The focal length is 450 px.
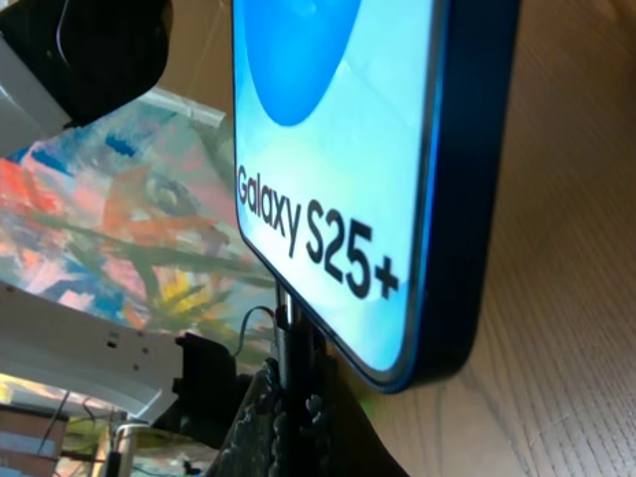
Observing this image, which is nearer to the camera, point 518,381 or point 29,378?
point 518,381

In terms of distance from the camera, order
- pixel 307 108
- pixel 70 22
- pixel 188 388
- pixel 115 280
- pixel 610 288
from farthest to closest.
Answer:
pixel 115 280 → pixel 188 388 → pixel 610 288 → pixel 70 22 → pixel 307 108

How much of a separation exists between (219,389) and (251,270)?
813mm

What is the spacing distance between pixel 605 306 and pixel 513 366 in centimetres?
6.7

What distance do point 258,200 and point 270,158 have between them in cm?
1.1

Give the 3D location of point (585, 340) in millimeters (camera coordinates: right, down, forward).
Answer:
(148, 56, 255)

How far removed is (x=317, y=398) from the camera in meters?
0.075

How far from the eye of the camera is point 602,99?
285mm

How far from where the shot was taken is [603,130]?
10.95 inches

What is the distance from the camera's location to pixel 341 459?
61 millimetres

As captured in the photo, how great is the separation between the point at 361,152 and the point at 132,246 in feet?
3.759

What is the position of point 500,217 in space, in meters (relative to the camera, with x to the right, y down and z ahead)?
(0.131, -0.015, 0.329)

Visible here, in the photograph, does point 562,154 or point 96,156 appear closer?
point 562,154

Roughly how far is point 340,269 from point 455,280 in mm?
17

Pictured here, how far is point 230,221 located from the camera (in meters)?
1.062

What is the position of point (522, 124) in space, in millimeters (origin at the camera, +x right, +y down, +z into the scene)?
(148, -83, 334)

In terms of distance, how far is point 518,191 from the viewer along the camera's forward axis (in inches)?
12.68

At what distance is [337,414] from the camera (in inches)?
2.78

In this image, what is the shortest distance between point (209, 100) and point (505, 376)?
0.702 metres

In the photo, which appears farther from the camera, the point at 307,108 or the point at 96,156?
the point at 96,156

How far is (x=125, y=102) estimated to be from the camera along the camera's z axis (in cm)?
20.5

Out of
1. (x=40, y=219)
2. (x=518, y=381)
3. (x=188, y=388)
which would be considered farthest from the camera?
(x=40, y=219)

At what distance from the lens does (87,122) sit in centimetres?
21.0
